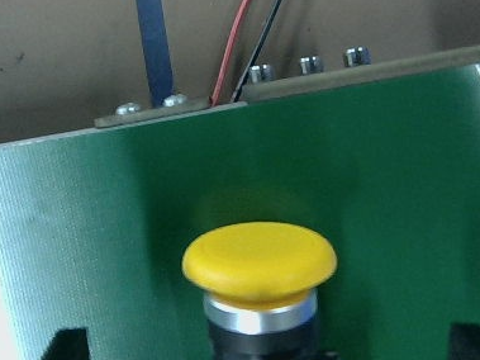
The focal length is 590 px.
Q: Need the left-right offset of the yellow-capped push-button @ (253, 265) wrt the fingertips.
A: 0.3 cm left
Q: Is moving up or moving down in the wrist cam view what aims the gripper at the yellow-capped push-button @ (253, 265)?
A: up
Q: So how far away from us is the yellow-capped push-button @ (253, 265) in this picture?
A: 15.6 cm
